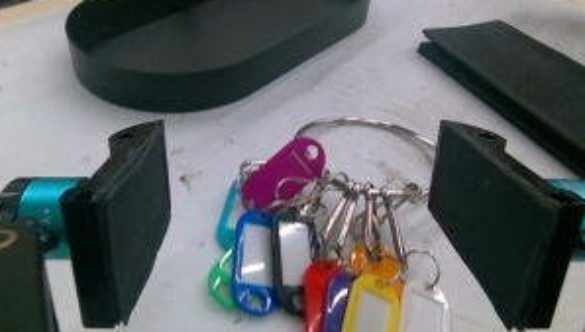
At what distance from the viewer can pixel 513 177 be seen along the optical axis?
0.273 ft

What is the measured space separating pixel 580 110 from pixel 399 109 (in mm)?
114

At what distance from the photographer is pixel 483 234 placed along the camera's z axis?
0.304 feet

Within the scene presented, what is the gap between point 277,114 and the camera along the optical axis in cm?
27.9

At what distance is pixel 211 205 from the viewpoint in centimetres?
21.7

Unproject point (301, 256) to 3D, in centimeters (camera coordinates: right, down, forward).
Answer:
(0.3, 4.0, 19.1)

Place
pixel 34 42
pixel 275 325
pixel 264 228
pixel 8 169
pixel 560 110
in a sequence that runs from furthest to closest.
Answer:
pixel 34 42 > pixel 560 110 > pixel 8 169 > pixel 264 228 > pixel 275 325

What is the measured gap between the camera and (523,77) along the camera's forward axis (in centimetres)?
31.2

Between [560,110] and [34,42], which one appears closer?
[560,110]

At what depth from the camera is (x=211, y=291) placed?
17.9 cm

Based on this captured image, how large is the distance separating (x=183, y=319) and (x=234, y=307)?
2.1 cm

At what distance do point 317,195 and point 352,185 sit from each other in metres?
0.019

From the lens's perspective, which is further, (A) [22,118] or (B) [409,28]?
(B) [409,28]

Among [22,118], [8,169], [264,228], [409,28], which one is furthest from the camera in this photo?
[409,28]

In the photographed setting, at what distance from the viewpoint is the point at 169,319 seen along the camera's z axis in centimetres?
17.1

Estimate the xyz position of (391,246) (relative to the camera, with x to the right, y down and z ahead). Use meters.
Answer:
(0.047, 0.038, 0.210)

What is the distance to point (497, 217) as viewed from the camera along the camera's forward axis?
88mm

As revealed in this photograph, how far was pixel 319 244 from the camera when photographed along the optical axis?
0.640ft

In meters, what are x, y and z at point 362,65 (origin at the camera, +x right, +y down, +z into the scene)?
(0.055, -0.080, 0.339)

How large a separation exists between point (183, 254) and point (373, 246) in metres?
0.087

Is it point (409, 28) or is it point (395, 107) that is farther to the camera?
point (409, 28)

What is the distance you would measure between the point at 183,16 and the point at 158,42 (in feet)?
0.175

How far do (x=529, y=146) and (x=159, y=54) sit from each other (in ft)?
0.879
